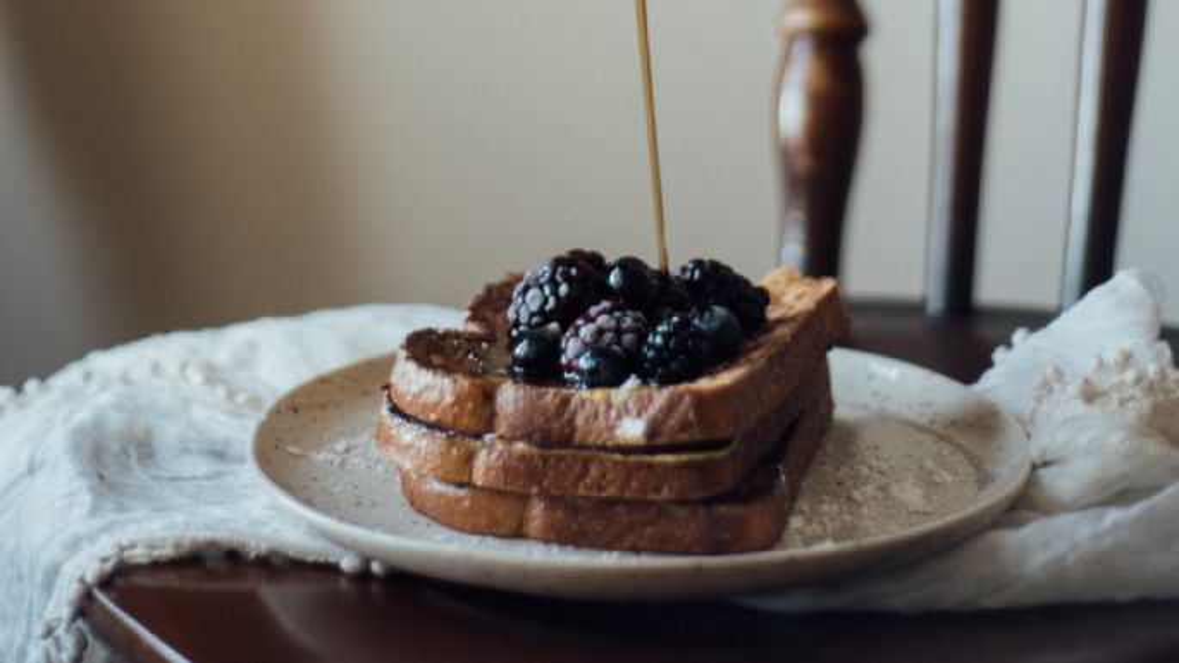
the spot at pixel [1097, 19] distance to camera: 71.0 centimetres
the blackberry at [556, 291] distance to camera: 54.8 centimetres
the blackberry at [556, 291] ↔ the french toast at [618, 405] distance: 6.5 centimetres
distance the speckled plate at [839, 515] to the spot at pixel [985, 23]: 27.9 centimetres
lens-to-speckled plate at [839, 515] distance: 50.9 centimetres
